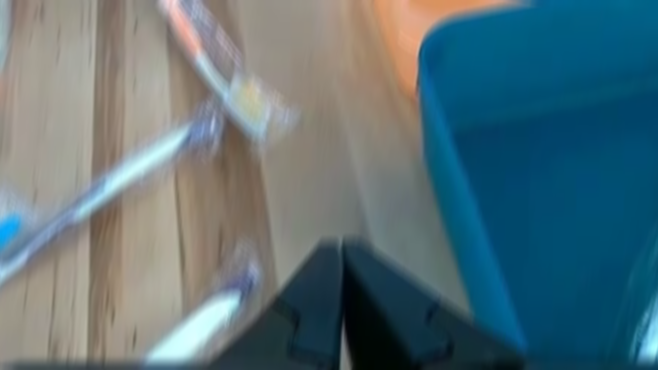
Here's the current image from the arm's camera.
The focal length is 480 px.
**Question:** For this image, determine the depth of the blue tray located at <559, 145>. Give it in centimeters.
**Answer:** 22.4

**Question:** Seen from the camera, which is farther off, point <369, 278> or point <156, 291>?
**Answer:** point <156, 291>

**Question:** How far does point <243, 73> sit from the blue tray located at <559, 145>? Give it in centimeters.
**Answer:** 15.9

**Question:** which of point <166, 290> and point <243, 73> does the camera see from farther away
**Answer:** point <243, 73>

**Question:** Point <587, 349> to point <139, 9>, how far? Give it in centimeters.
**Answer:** 28.7

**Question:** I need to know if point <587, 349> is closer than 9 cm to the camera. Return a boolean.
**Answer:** false

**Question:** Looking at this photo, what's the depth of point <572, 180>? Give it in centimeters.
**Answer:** 21.7

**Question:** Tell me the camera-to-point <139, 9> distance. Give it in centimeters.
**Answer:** 28.3

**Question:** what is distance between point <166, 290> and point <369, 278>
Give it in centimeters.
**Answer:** 15.2

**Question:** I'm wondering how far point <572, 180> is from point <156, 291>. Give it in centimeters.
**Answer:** 19.0

